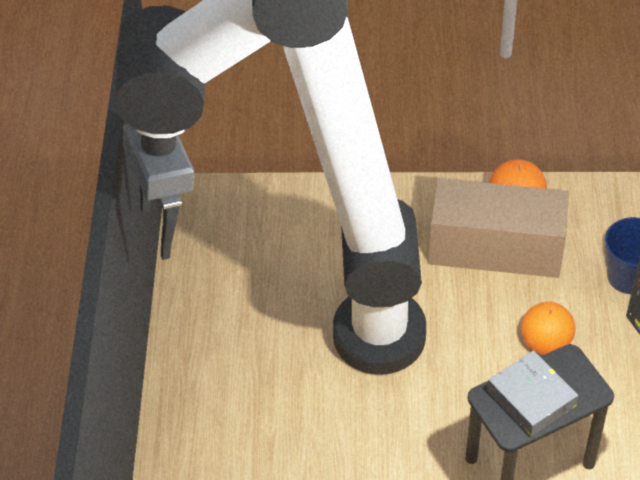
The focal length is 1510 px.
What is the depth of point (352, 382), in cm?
203.2
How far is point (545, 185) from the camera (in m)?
2.175
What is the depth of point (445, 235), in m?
2.099
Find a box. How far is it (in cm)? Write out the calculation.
Position in the image: (532, 393)
Endpoints: (508, 367), (557, 418)
Size in pixels = √((557 - 508)² + (418 - 367)²) = 71 px
Real size ≈ 8.5 cm
Distance = focal length · real size / size in pixels = 1510 · 8.5 / 71 = 180.8 cm
